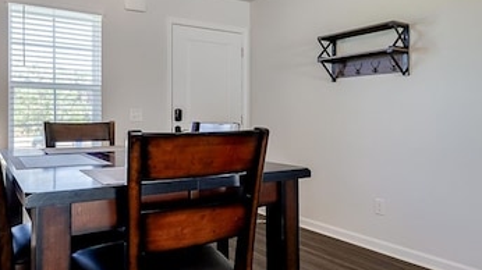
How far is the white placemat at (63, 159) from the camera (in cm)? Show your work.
Opposite edges: (20, 163), (107, 161)
Physical size ~ 37.6 cm
Size in the image = sqrt((107 - 20)**2 + (163 - 161)**2) = 87 px
Focal length ~ 400 px
Depth = focal length * physical size / size in the image = 400 * 37.6 / 87 = 172.9 cm
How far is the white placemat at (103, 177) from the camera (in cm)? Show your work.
Opposite edges: (80, 170), (126, 170)
Physical size ~ 15.1 cm
Size in the image = 126 - 80 = 46 px
Depth = focal length * physical size / size in the image = 400 * 15.1 / 46 = 131.3 cm
